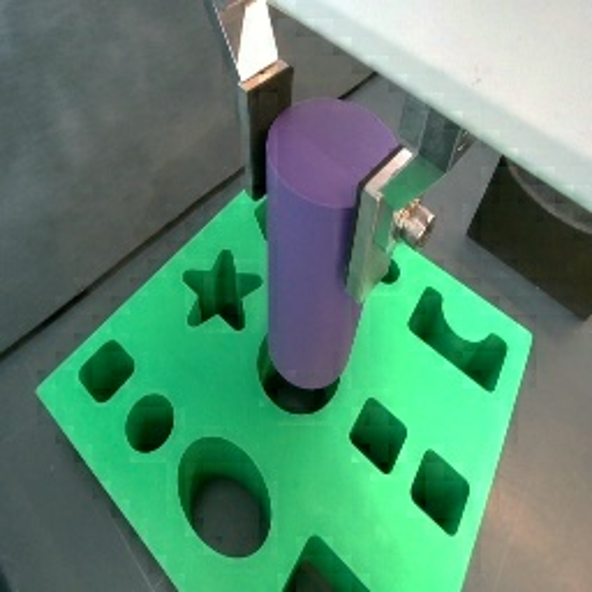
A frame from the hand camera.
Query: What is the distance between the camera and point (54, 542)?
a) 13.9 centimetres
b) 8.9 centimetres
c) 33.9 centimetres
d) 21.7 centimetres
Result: d
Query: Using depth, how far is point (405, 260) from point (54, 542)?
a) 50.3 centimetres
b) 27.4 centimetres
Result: b
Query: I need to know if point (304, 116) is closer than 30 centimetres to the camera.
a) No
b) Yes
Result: b
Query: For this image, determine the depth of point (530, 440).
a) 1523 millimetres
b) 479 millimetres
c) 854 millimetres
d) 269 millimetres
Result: d
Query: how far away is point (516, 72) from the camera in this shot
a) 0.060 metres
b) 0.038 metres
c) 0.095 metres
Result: a
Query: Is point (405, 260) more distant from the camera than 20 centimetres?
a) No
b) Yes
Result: b
